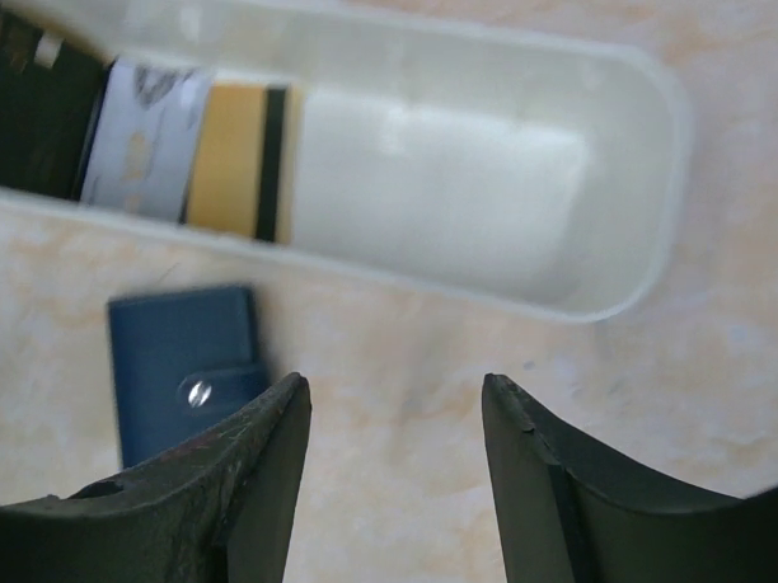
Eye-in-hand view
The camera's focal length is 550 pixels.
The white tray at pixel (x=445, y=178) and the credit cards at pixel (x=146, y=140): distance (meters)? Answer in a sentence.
The white tray at pixel (x=445, y=178) and the credit cards at pixel (x=146, y=140) sit about 0.158 m from each other.
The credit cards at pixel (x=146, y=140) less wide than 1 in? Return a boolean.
false
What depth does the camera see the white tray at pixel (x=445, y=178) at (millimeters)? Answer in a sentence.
Relative to the camera, the white tray at pixel (x=445, y=178) sits at a depth of 283 mm.
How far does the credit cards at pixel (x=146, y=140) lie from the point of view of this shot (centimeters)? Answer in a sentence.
Along the camera's viewing axis, the credit cards at pixel (x=146, y=140) is 28.6 cm out.
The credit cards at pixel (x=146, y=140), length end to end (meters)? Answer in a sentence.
The object referred to as the credit cards at pixel (x=146, y=140) is roughly 0.079 m long.
